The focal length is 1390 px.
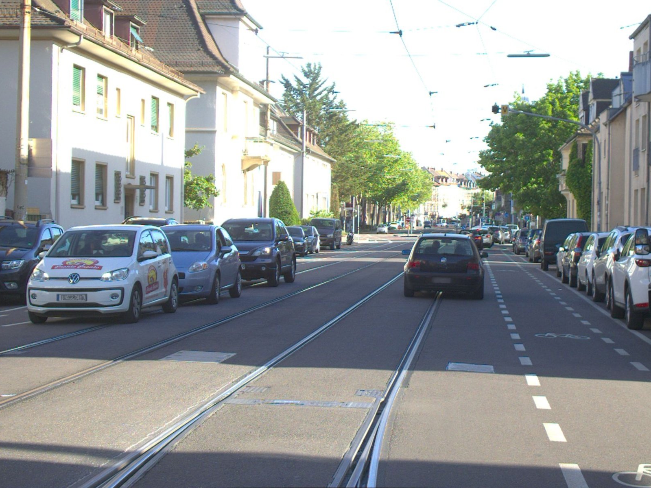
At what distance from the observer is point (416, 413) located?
37.3ft

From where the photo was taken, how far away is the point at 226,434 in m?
10.1

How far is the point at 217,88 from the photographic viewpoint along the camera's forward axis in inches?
2580

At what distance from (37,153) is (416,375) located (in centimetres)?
2392

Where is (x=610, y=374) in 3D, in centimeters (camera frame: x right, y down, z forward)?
(311, 142, 1520)

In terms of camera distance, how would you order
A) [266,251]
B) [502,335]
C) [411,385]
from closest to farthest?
[411,385] → [502,335] → [266,251]

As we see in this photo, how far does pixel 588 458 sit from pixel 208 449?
260cm

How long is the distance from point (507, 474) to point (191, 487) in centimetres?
203

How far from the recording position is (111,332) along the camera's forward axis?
18.9m

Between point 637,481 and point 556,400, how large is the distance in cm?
407

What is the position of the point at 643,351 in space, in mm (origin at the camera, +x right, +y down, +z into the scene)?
(4208, 1420, 18468)

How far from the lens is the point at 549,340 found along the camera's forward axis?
19635 millimetres

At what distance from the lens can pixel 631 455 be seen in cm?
973

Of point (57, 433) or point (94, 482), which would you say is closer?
point (94, 482)

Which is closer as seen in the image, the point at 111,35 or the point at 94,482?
the point at 94,482

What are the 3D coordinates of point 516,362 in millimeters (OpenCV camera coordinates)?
(2202, 1358, 16041)

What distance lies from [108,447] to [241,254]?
17.2 meters

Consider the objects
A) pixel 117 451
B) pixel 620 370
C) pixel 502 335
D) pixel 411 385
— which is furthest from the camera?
pixel 502 335

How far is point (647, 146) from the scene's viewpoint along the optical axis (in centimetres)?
5489

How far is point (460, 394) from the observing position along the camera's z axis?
1282cm

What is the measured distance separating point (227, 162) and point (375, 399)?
5367 cm

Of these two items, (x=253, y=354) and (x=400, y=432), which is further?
(x=253, y=354)

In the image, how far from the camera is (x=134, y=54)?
4520cm
